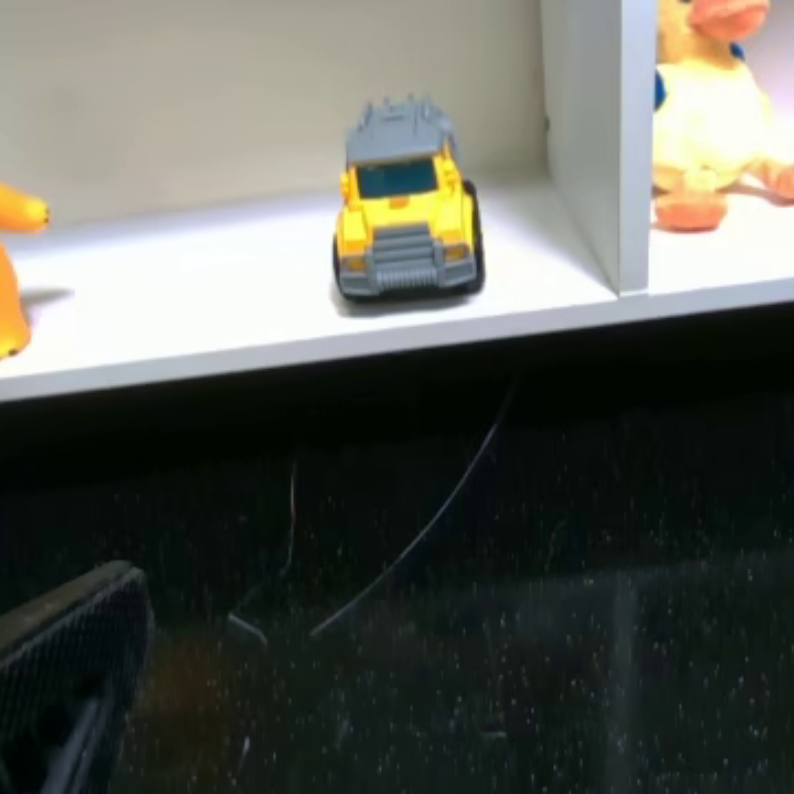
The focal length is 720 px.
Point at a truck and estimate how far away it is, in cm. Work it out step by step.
Position in the image: (406, 245)
Edge pixels: (396, 101), (411, 295)
Size in the image = √((411 - 396)² + (295 - 101)²) = 195 px
Actual size ≈ 8.4 cm
Distance from the camera = focal length · actual size / size in the image = 720 · 8.4 / 195 = 31.0 cm
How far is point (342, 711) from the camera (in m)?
0.259
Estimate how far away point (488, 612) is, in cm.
29.0
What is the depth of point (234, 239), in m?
0.403
